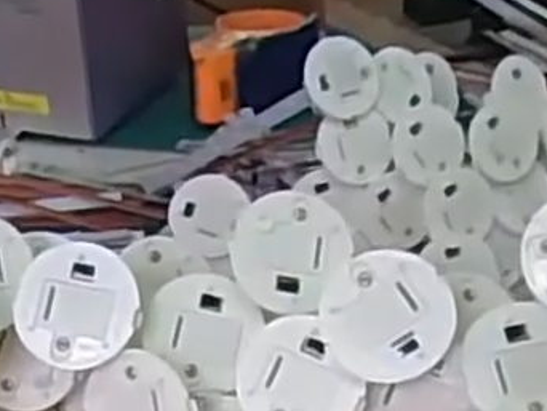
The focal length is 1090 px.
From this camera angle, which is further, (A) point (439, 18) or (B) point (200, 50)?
(A) point (439, 18)

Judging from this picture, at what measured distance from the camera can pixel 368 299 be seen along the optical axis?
0.323 m

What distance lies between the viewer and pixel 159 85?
94.0 cm

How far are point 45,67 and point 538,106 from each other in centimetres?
42.7

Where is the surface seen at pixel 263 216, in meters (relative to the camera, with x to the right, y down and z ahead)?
(-0.003, 0.004, 0.344)

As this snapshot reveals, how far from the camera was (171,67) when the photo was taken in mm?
954

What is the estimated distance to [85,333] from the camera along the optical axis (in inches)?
12.75

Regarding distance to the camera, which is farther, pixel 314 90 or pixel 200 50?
pixel 200 50

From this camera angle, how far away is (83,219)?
74.3cm

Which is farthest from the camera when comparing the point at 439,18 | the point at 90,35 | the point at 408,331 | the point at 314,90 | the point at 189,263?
the point at 439,18

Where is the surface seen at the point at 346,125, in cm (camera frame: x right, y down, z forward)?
(3.5, -3.8, 53.4)

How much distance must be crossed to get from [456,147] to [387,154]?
0.110 ft

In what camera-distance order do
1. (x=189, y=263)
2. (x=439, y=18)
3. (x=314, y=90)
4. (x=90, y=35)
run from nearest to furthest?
1. (x=189, y=263)
2. (x=314, y=90)
3. (x=90, y=35)
4. (x=439, y=18)

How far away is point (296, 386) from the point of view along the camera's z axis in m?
0.324

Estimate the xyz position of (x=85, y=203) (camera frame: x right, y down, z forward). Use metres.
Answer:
(-0.132, -0.001, 0.761)

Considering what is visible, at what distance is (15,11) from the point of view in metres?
0.840

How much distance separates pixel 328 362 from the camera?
32.3 centimetres

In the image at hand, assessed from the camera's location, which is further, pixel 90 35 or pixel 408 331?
pixel 90 35

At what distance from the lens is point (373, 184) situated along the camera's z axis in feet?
1.761

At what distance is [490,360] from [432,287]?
2.8 centimetres

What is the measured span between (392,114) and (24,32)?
1.329 feet
